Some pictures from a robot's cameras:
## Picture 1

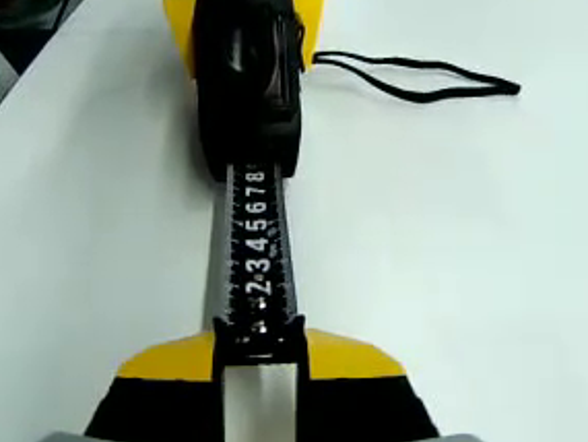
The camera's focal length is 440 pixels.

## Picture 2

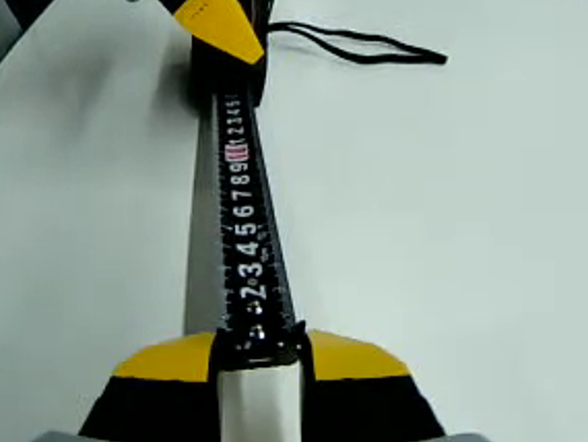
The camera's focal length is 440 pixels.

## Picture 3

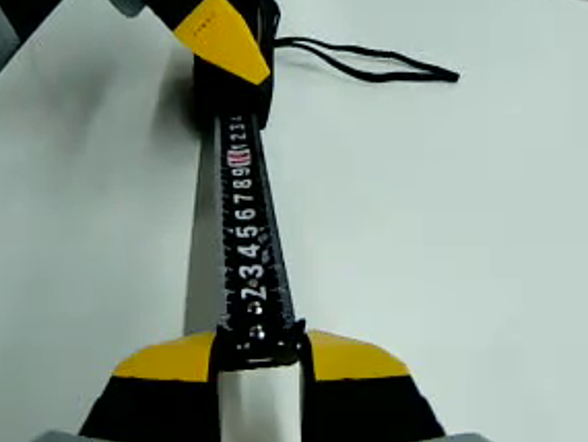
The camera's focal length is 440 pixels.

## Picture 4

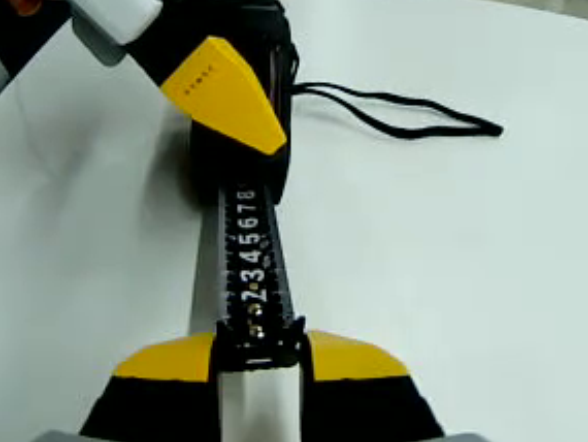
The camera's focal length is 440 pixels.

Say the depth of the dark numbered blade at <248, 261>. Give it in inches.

Somewhere near 5.7 inches.

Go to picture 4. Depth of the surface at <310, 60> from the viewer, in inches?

Depth: 12.8 inches.

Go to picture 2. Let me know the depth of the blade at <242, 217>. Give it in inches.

Its depth is about 6.1 inches.

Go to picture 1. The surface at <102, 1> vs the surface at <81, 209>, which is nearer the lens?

I'd say the surface at <81, 209>.

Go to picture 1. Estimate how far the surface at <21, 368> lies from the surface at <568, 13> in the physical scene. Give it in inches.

It's about 20.8 inches.

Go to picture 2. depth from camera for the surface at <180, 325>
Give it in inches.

6.7 inches from the camera.

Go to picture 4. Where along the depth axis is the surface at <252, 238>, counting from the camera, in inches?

6.0 inches, roughly.

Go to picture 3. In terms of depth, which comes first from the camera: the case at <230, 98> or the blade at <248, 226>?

I'd say the blade.

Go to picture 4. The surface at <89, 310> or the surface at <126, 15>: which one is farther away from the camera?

The surface at <89, 310>, it's more distant.

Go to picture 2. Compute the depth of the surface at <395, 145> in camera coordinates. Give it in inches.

Roughly 10.1 inches.

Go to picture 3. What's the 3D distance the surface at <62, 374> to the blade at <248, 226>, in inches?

The distance is about 3.8 inches.

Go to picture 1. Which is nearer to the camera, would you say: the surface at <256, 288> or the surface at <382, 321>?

It's the surface at <256, 288>.

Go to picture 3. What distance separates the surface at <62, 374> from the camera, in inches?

Roughly 5.8 inches.

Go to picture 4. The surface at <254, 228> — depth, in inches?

It's roughly 6.2 inches from the lens.

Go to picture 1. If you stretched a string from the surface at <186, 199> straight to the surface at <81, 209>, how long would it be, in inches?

roughly 2.1 inches

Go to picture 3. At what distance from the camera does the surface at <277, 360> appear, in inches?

I'd say 4.8 inches.

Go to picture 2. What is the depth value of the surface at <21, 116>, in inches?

About 9.4 inches from the camera.

